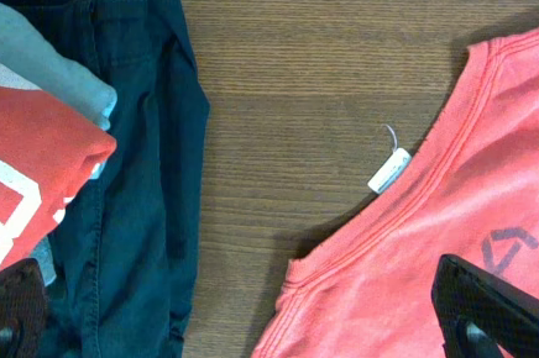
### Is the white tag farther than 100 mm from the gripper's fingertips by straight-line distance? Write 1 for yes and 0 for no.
1

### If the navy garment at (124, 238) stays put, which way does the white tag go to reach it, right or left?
left

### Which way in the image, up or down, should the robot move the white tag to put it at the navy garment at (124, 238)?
down

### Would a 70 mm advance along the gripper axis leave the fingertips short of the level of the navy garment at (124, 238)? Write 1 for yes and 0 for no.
1

